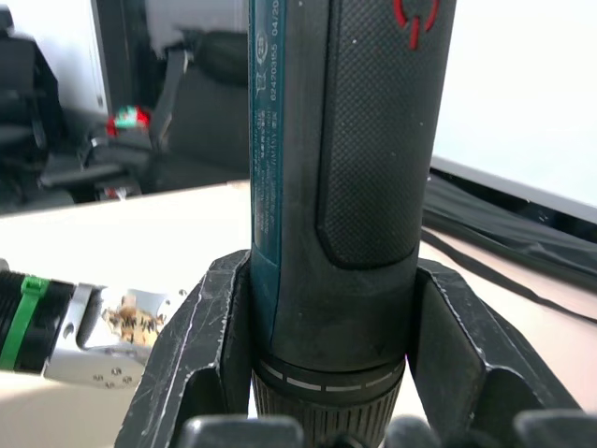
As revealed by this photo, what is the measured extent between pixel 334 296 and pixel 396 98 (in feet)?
0.12

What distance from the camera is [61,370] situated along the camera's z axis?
211 millimetres

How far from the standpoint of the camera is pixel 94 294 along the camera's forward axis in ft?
0.74

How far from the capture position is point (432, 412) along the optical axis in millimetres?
73

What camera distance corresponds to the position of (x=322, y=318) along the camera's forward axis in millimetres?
70

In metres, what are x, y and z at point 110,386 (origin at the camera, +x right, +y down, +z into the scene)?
(-0.117, 0.101, 0.227)

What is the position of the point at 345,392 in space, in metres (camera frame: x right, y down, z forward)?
(0.010, 0.035, 0.077)

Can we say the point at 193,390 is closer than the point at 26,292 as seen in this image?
Yes

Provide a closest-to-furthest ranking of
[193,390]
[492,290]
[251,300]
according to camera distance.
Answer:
[193,390] → [251,300] → [492,290]

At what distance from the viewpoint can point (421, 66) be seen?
0.06 metres

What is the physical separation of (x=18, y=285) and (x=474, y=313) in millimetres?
245

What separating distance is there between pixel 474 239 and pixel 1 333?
0.60m

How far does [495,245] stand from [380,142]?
591 millimetres

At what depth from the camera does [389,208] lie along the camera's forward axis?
0.07 metres

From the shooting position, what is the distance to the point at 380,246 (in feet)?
0.22

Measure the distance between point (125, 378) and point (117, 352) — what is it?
22 mm

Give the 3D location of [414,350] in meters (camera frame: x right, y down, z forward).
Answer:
(0.026, 0.028, 0.082)

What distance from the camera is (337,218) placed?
64 millimetres

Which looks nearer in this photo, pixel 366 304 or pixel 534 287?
pixel 366 304

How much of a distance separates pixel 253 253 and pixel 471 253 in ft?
1.91

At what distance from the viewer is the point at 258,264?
7.3 centimetres

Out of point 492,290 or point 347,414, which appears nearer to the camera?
point 347,414

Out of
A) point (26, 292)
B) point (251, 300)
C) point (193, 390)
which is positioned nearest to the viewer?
point (193, 390)
